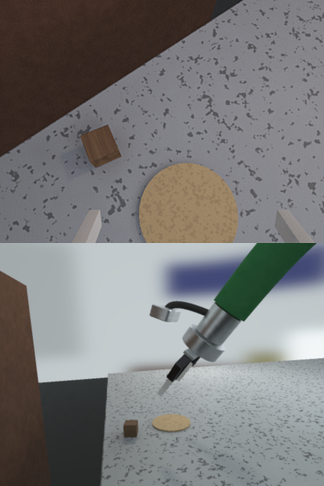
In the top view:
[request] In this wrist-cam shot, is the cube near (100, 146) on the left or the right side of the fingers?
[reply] Easy: left.
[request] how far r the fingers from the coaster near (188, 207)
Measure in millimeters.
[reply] About 93 millimeters from the coaster near (188, 207).
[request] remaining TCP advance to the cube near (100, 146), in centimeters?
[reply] About 8.7 centimeters along the axis.
